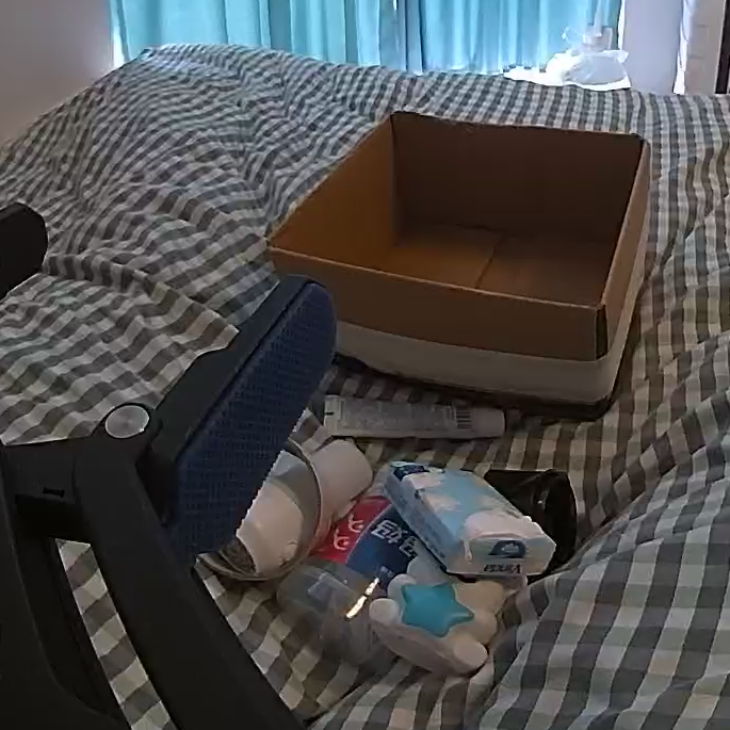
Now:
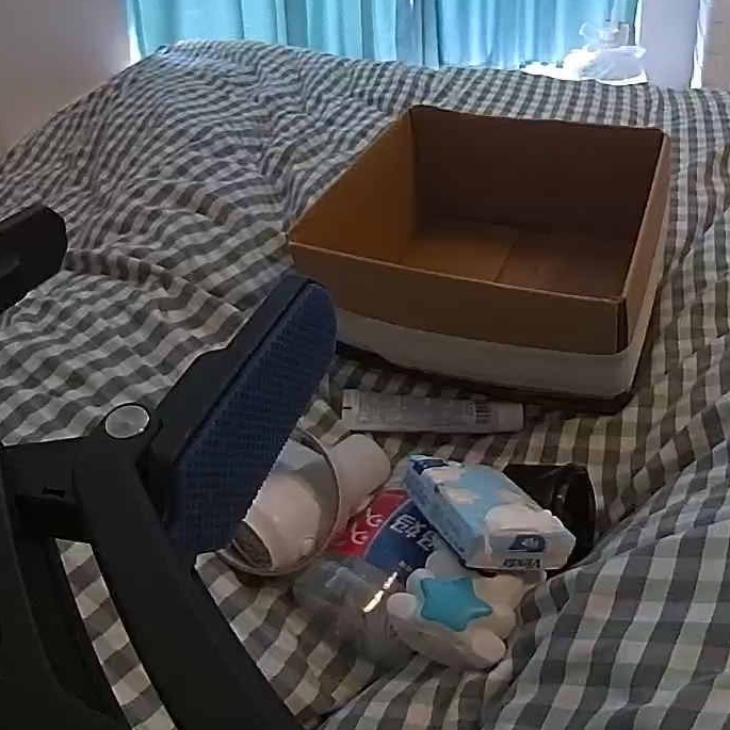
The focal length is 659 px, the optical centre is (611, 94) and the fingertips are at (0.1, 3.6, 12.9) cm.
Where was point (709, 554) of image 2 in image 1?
[688, 560]
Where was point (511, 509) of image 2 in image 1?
[492, 515]
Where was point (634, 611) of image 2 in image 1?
[614, 616]
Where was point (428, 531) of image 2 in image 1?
[409, 537]
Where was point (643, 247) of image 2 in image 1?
[623, 253]
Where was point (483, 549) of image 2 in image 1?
[463, 555]
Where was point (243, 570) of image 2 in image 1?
[226, 576]
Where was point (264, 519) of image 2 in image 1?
[248, 525]
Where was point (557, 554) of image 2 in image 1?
[538, 560]
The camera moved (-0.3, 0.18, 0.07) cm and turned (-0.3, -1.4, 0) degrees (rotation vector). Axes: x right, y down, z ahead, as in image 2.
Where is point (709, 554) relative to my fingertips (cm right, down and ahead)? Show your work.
Match in image 1: (688, 560)
Lens distortion: too large to triangulate
Depth ≈ 20.2 cm
Right of the camera ≈ 3.7 cm
Down from the camera ≈ 17.3 cm
Offset = (right, down, depth) - fingertips = (3.7, 17.3, 20.2) - (0.1, 3.6, 12.9) = (3.6, 13.7, 7.3) cm
Between the fingers? no
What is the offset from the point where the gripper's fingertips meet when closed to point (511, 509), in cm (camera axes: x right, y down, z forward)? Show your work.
Match in image 1: (492, 515)
Lens distortion: too large to triangulate
Depth ≈ 23.8 cm
Right of the camera ≈ -4.2 cm
Down from the camera ≈ 17.7 cm
Offset = (right, down, depth) - fingertips = (-4.2, 17.7, 23.8) - (0.1, 3.6, 12.9) = (-4.3, 14.1, 10.9) cm
Between the fingers? no
